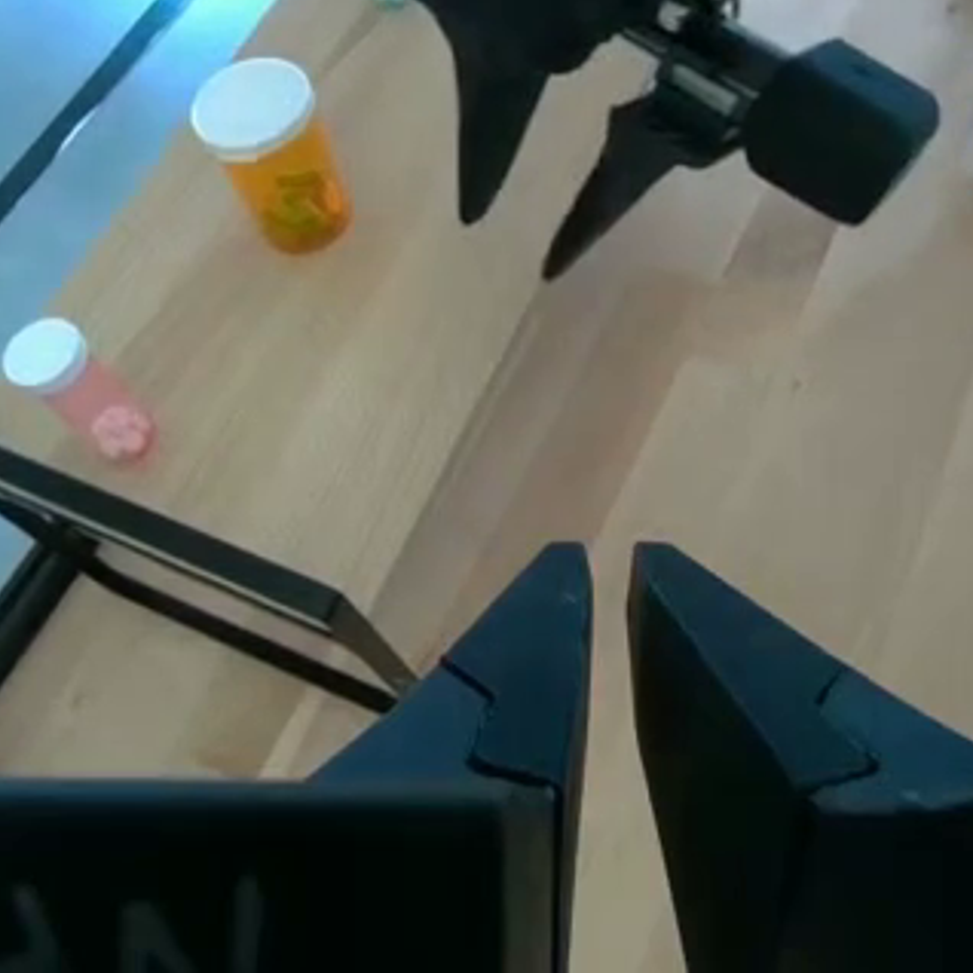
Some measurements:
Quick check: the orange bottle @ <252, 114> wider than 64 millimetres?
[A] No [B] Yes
A
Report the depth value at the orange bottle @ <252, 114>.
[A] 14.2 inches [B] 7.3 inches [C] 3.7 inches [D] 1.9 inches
A
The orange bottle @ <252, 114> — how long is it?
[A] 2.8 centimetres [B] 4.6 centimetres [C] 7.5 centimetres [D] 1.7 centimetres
C
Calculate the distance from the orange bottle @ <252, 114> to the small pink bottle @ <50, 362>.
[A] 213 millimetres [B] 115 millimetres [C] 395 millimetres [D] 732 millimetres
B
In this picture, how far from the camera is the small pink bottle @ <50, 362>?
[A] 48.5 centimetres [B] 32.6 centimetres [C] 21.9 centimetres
B
